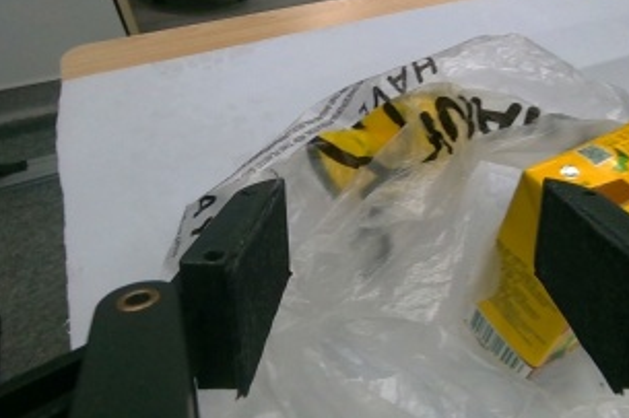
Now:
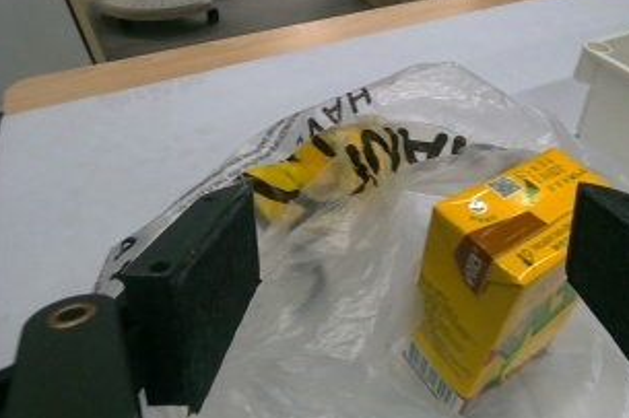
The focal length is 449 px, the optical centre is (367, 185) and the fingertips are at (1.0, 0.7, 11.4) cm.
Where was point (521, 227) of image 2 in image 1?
[615, 194]
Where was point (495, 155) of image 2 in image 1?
[573, 126]
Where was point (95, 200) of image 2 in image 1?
[158, 164]
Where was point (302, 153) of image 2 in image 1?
[369, 120]
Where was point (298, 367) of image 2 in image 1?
[365, 330]
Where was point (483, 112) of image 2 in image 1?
[551, 84]
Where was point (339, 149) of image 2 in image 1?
[411, 116]
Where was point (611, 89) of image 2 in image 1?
out of view
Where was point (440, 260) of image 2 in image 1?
[522, 227]
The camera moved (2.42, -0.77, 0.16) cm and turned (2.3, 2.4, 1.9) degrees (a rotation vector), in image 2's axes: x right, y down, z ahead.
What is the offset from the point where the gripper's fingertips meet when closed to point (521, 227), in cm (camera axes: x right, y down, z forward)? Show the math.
Same point in image 1: (615, 194)
Lens distortion: small
With the camera's turn undone = (615, 194) rotated by (-2.3, -2.4, -1.9) degrees = (592, 204)
Shift in x = 592 − 521 = 71 px
Pixels from centre = 592 − 367 = 225 px
Depth = (focal length × move right − pixels from centre × move ahead) ÷ shift = (449 × 2.42 − 225 × 0.16) ÷ 71 = (1086.58 − 36) ÷ 71 = 1050.58 ÷ 71 = 14.8 cm
Right of the camera = (x − centre x) × depth ÷ focal length = (521 − 367) × 14.8 ÷ 449 = 5.1 cm
Down from the camera = (y − centre y) × depth ÷ focal length = (227 − 185) × 14.8 ÷ 449 = 1.4 cm
Offset = (right, down, depth) − fingertips = (5.1, 1.4, 14.8) − (1.0, 0.7, 11.4) = (4.1, 0.7, 3.4) cm
Would closing now pinch that exact spot? no
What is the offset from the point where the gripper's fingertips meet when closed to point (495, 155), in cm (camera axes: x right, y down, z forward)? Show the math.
Same point in image 1: (573, 126)
Lens distortion: small
With the camera's turn undone = (573, 126) rotated by (-2.3, -2.4, -1.9) degrees = (548, 139)
Shift in x = 548 − 495 = 53 px
Pixels from centre = 548 − 367 = 181 px
Depth = (focal length × move right − pixels from centre × move ahead) ÷ shift = (449 × 2.42 − 181 × 0.16) ÷ 53 = (1086.58 − 28.96) ÷ 53 = 1057.62 ÷ 53 = 20.0 cm
Right of the camera = (x − centre x) × depth ÷ focal length = (495 − 367) × 20.0 ÷ 449 = 5.7 cm
Down from the camera = (y − centre y) × depth ÷ focal length = (155 − 185) × 20.0 ÷ 449 = -1.3 cm
Offset = (right, down, depth) − fingertips = (5.7, -1.3, 20.0) − (1.0, 0.7, 11.4) = (4.7, -2.0, 8.6) cm
Would closing now pinch that exact spot? no
